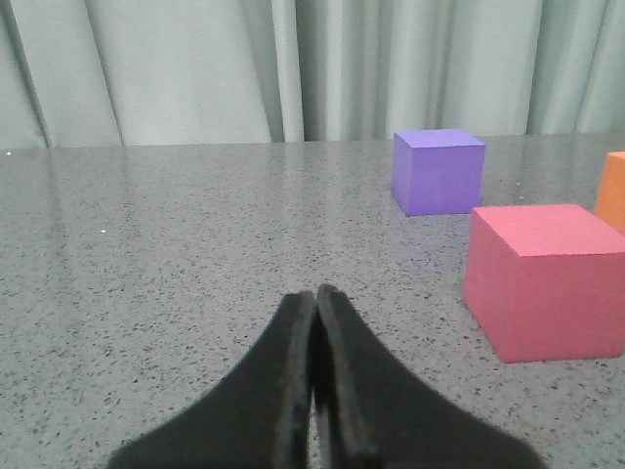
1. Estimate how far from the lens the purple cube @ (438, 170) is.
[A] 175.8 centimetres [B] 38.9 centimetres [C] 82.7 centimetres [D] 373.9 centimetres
[B] 38.9 centimetres
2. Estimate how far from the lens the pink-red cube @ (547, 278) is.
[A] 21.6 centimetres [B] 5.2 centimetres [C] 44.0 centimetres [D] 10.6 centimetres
[A] 21.6 centimetres
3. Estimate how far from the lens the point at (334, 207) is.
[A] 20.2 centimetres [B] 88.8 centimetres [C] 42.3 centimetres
[C] 42.3 centimetres
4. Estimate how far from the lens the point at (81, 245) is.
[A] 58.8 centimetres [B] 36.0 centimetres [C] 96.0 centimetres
[B] 36.0 centimetres
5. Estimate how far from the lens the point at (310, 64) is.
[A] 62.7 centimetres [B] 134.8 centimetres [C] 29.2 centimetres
[A] 62.7 centimetres
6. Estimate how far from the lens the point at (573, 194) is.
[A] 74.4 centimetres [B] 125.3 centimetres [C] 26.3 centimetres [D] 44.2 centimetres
[D] 44.2 centimetres
